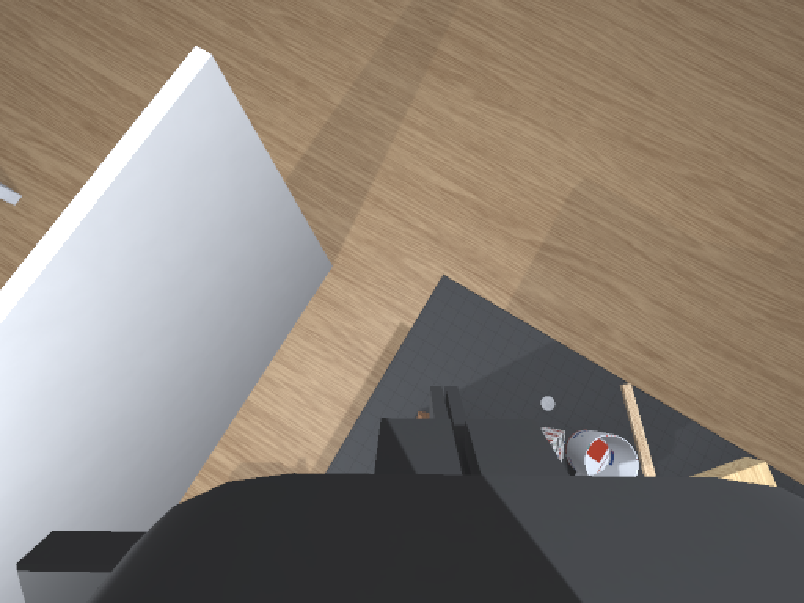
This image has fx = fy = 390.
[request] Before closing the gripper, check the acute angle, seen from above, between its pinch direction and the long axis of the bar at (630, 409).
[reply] 79°
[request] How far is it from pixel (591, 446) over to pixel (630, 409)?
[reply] 8.4 cm
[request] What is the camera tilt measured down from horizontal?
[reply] 80°
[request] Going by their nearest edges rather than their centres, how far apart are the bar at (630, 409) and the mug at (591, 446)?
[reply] 4.4 cm
